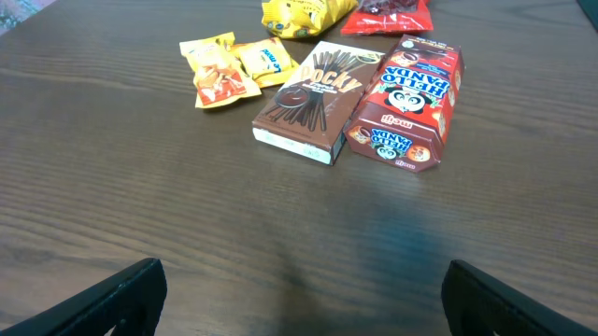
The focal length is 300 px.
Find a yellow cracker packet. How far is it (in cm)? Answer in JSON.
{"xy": [295, 18], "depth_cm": 35.4}
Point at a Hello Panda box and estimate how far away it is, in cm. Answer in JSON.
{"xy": [397, 129], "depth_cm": 23.4}
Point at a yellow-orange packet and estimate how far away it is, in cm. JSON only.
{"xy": [271, 65], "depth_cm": 32.1}
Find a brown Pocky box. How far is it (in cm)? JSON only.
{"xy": [300, 121], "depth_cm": 26.3}
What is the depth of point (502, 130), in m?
0.283
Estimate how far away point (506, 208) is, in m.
0.233
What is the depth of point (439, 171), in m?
0.258
